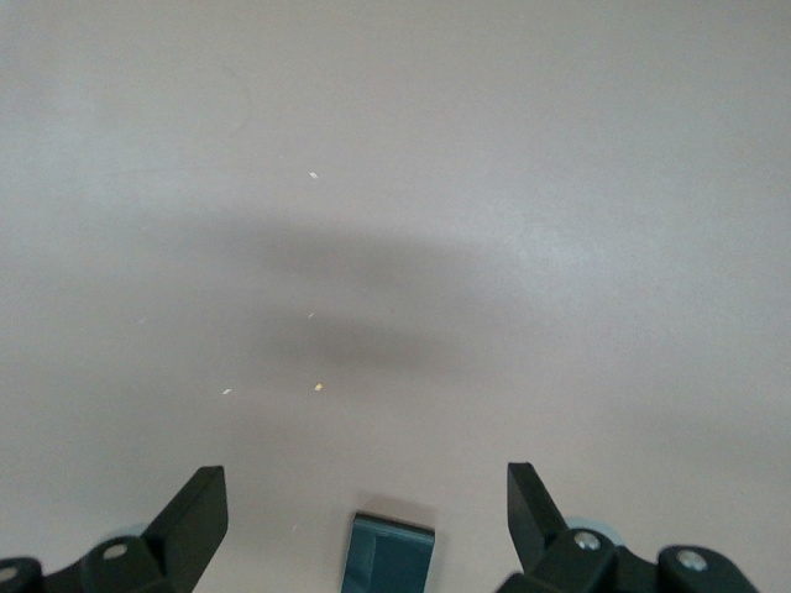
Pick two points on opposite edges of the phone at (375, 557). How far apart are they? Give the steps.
Real size ~ 7.1 cm
Opposite edges: (347, 552), (428, 568)
Apparent size = sqrt((428 - 347)**2 + (568 - 552)**2) = 83 px
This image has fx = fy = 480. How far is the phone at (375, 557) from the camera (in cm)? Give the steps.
Distance from the camera = focal length * real size / apparent size = 480 * 7.1 / 83 = 41.1 cm
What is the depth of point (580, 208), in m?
0.37
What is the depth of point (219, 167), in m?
0.40
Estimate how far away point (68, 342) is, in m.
0.43
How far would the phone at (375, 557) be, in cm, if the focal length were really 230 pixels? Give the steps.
Distance from the camera = focal length * real size / apparent size = 230 * 7.1 / 83 = 19.7 cm
